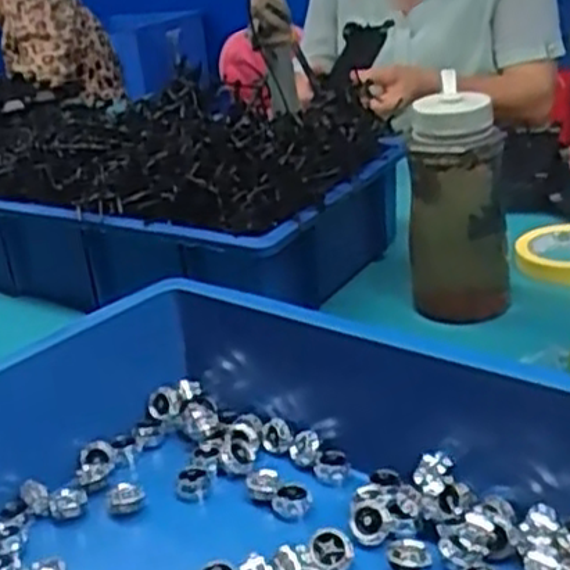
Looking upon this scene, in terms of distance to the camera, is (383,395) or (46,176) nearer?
(383,395)

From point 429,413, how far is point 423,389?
20mm

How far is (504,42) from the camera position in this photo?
170.5cm

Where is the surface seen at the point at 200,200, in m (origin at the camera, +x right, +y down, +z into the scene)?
(-0.083, -0.083, 0.873)

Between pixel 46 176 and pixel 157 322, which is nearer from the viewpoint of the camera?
pixel 157 322

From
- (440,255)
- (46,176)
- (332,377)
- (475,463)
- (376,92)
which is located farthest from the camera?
(376,92)

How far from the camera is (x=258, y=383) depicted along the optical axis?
74.8 centimetres

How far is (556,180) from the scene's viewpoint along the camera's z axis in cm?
112.0

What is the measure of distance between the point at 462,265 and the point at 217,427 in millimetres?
365

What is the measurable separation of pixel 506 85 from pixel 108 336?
1130mm

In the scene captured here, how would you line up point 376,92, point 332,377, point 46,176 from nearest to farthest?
point 332,377 → point 46,176 → point 376,92

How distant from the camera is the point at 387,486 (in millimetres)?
607

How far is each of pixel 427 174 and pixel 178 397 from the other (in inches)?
14.20

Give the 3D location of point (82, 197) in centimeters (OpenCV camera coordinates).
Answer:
(-21.4, -9.2, 93.2)

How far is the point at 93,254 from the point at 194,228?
15.9cm

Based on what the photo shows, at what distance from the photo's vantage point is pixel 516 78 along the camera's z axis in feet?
5.46

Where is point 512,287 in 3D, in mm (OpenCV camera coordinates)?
(233, 2, 936)

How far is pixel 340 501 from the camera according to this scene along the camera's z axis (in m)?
0.62

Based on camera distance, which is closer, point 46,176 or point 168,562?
point 168,562

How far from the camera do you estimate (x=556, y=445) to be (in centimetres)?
56.0

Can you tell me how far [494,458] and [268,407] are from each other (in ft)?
0.63

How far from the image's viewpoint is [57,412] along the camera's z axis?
31.06 inches

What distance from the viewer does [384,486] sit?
0.60 m
